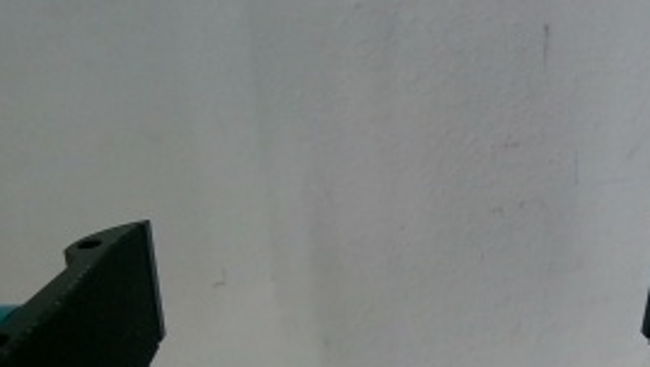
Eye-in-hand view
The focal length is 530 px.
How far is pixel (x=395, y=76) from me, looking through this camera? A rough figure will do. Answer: 19 centimetres
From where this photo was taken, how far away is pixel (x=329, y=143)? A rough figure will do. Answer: 20 centimetres
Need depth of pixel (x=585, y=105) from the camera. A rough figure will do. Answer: 20 centimetres
